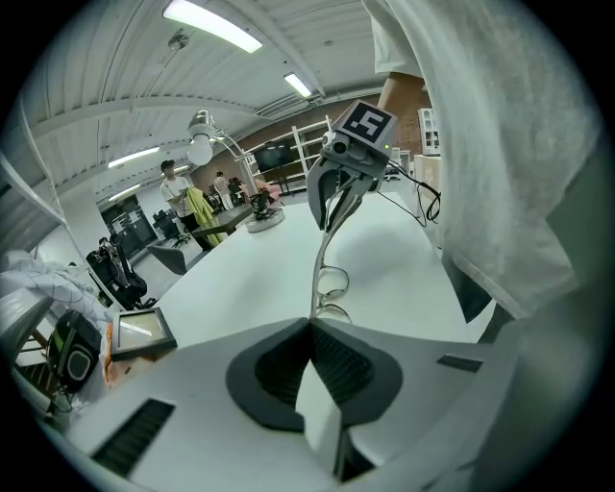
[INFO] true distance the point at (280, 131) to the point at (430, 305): 5.32m
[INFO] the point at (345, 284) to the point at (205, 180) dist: 6.47m
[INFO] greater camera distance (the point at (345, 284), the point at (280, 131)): the point at (280, 131)
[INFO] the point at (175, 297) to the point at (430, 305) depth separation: 0.14m
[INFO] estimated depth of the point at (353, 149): 0.18m
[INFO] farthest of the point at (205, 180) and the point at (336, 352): the point at (205, 180)
